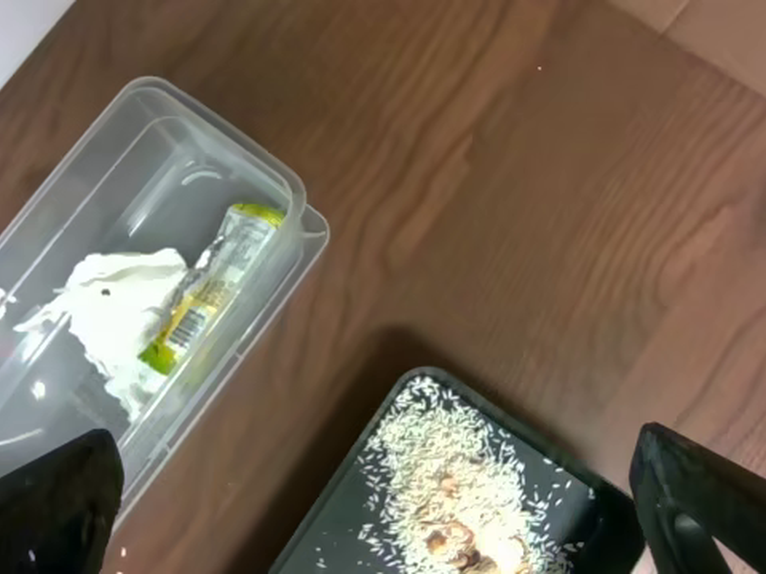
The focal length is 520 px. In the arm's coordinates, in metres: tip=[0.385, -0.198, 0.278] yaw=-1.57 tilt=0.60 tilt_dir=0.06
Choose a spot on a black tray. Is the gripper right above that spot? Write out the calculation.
Black tray: at (591, 518)
Where the gripper would land: (383, 399)
Gap right in the picture ≈ 0.147 m
Gap up in the picture ≈ -0.082 m
Picture right, in the arm's axes = (cos(yaw), sin(yaw)) = (cos(-1.57), sin(-1.57)) = (0.001, -1.000)
Picture up, in the arm's axes = (-sin(yaw), cos(yaw)) = (1.000, 0.001)
Move = gap right · picture right + gap up · picture up = 0.147 · (0.001, -1.000) + (-0.082) · (1.000, 0.001) = (-0.082, -0.147) m
Goal = tip + move = (0.385, -0.198) + (-0.082, -0.147) = (0.303, -0.345) m
Distance to move = √((-0.082)² + (-0.147)²) = 0.168 m
Lined up (within 0.02 m)? 0.168 ≥ 0.02, so no
